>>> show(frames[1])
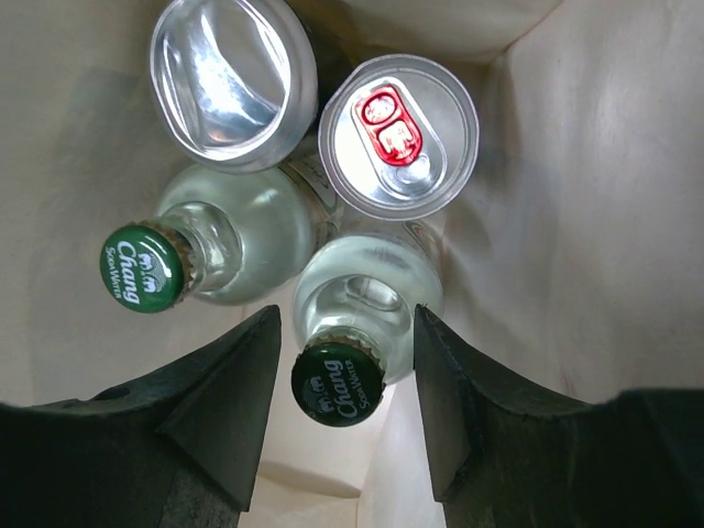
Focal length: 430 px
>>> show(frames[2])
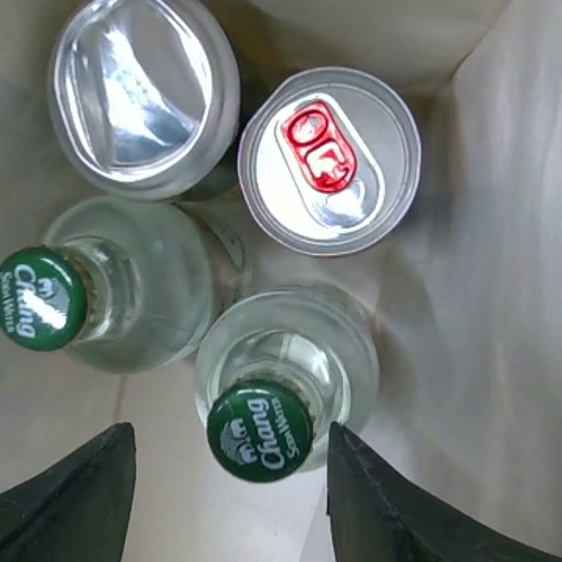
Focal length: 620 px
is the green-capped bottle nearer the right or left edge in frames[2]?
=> left
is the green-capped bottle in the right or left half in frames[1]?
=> left
